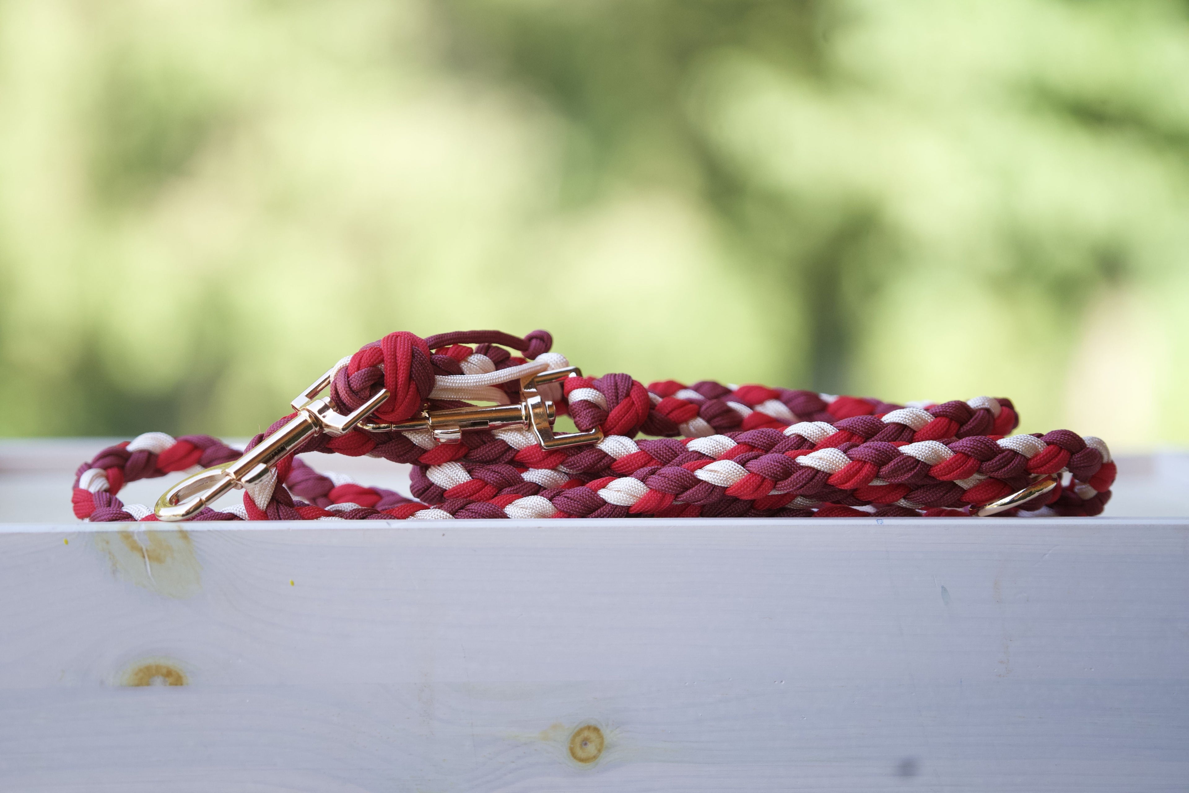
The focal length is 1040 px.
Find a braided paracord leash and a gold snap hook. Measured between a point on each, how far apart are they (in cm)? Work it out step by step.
Braided paracord leash: pixel (608, 452), depth ≈ 27.0 cm
Gold snap hook: pixel (263, 452), depth ≈ 25.2 cm
Difference across the image ≈ 8.3 cm
Depth difference = 27.0 − 25.2 = 1.8 cm
Total distance = √(difference across the image² + depth difference²) = √(8.3² + 1.8²) = 8.5 cm
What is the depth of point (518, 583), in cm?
23.0
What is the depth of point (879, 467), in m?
0.26
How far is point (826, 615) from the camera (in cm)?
23.2
